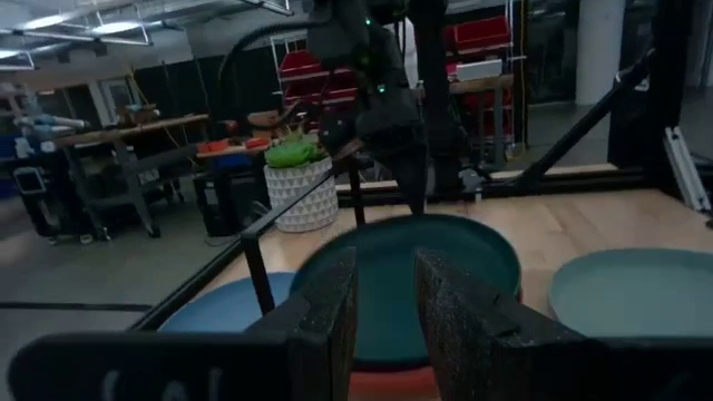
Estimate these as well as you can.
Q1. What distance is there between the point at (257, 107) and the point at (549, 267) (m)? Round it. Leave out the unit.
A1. 3.93

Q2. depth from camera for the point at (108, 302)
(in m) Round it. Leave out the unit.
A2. 2.23

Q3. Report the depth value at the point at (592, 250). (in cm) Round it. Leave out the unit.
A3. 48

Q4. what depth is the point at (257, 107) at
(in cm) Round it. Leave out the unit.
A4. 396

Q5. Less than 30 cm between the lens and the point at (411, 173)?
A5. No

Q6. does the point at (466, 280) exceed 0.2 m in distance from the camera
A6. No

